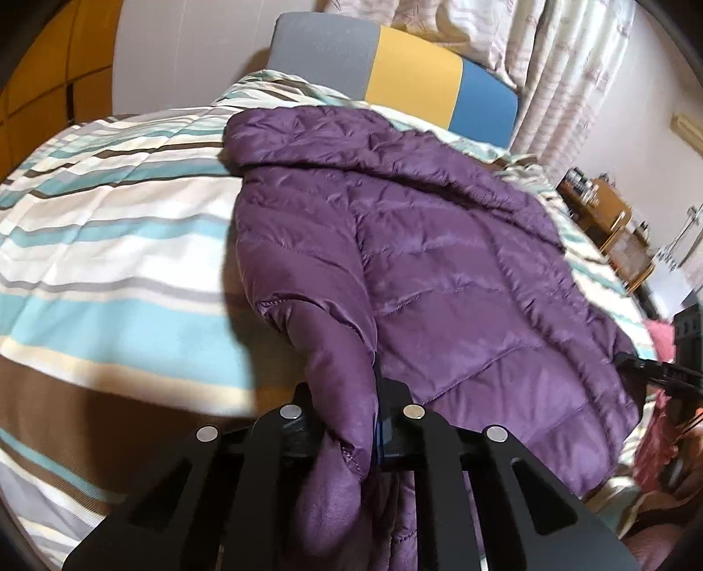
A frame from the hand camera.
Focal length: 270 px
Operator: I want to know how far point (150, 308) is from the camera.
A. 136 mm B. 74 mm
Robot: A
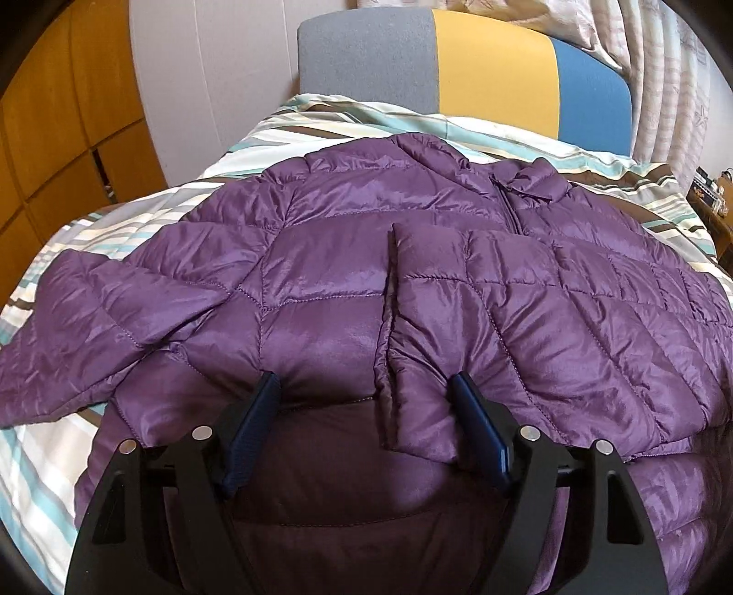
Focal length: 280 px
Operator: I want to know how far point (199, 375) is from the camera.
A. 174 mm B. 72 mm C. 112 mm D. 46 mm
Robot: C
